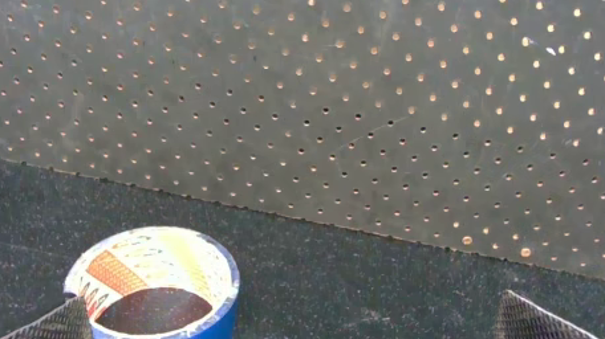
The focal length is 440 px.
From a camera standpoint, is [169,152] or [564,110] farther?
[169,152]

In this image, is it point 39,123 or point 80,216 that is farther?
point 39,123

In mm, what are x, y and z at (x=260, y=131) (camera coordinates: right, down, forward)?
(-34, -31, 353)

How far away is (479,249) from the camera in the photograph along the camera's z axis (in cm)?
38.0

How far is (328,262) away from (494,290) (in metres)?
0.13

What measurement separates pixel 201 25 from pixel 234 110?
6.9cm

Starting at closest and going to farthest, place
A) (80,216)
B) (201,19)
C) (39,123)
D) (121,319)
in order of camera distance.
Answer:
(121,319) < (201,19) < (80,216) < (39,123)

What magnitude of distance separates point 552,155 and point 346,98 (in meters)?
0.17

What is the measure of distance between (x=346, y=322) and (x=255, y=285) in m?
0.07

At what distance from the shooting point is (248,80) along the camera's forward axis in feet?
1.10

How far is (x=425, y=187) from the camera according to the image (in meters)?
0.36

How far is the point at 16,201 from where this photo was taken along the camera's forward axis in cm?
34.3

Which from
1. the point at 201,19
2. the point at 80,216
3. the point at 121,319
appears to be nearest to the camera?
the point at 121,319

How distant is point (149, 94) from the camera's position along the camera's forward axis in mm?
349

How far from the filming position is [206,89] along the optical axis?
34.2 cm

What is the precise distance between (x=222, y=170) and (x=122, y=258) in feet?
0.42

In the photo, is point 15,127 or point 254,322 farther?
point 15,127

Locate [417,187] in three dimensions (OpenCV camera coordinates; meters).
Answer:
(0.094, 0.015, 0.361)

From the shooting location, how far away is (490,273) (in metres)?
0.36

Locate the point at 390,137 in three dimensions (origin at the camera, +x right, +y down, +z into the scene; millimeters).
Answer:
(69, -26, 345)

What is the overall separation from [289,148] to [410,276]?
0.461 feet

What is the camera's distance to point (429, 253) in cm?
37.6

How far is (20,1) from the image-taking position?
0.33 meters
